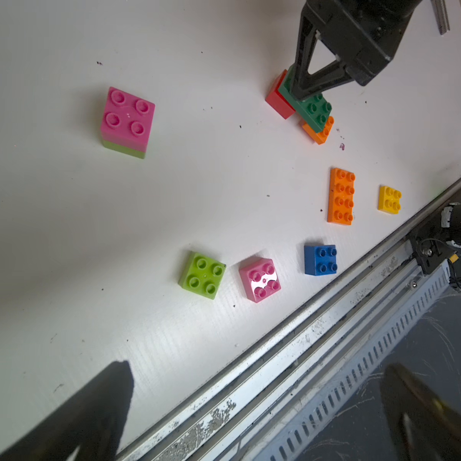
Where does the pink brick at (128, 111) sit, left or right, with respect to the gripper?
=> It's left for the pink brick at (128, 111).
The pink brick at (128, 111) - up or down from the gripper axis in the wrist image?
=> Go up.
Left/right offset of the small orange brick at (340, 178) with respect to the end effector?
=> It comes to 10.6 cm to the right.
